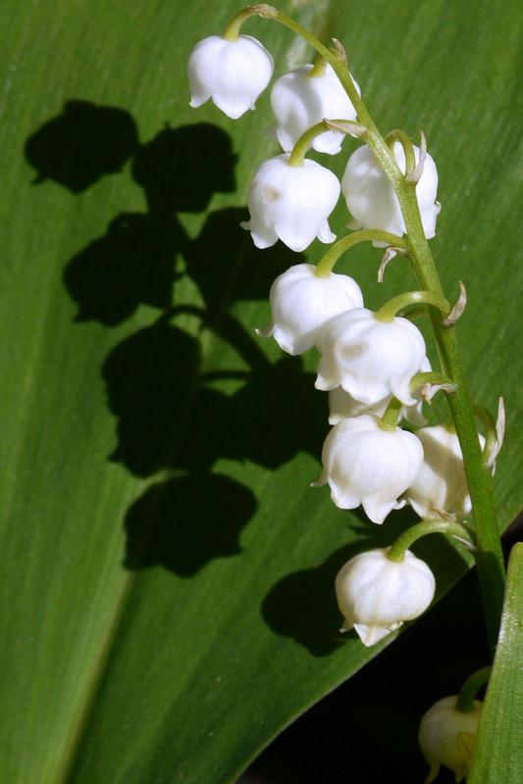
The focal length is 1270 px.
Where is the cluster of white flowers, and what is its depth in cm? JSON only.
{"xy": [340, 318], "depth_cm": 9.5}
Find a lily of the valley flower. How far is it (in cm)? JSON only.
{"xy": [370, 357], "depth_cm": 9.2}
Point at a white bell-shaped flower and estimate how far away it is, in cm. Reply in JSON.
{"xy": [369, 465], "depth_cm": 9.4}
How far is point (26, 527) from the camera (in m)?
0.124
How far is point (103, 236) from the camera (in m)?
0.119
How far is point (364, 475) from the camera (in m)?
0.095
